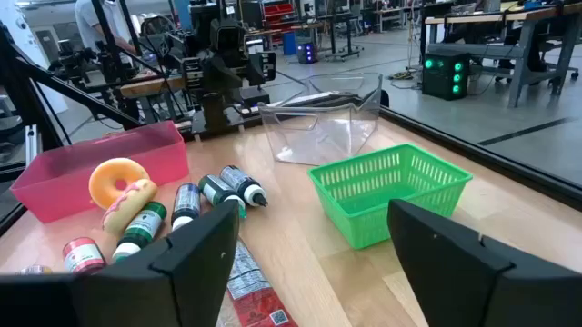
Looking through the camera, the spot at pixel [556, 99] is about 2879 mm away.
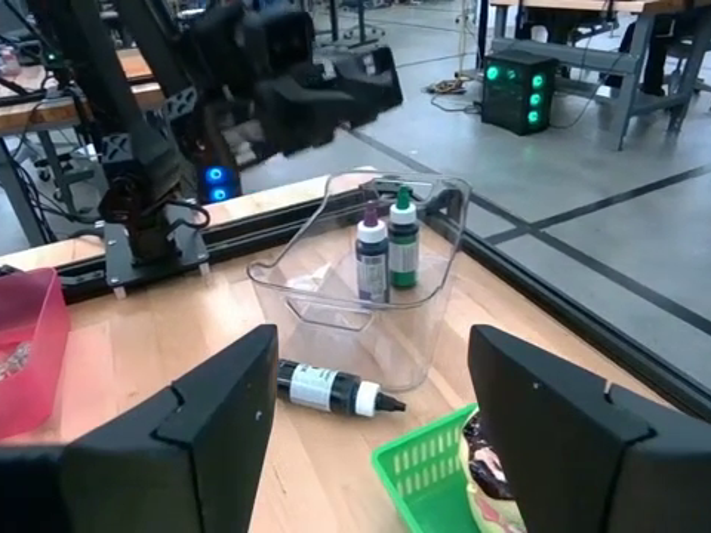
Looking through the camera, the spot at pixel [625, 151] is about 3061 mm away.
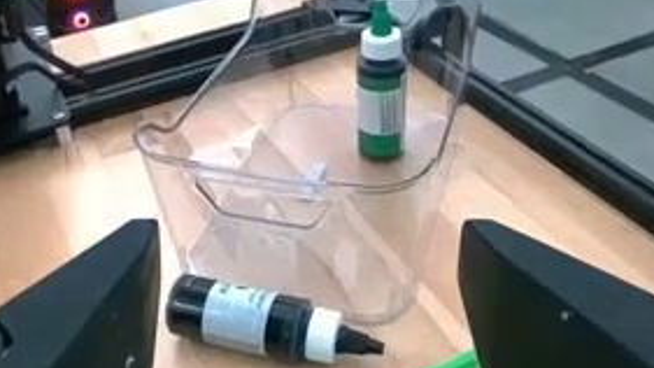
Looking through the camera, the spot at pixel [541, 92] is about 2244 mm away.
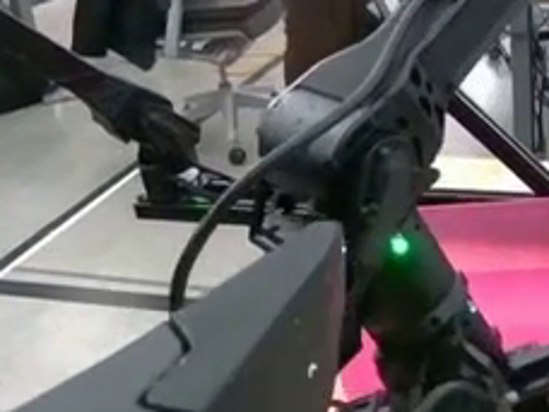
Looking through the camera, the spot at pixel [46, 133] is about 3835 mm away.
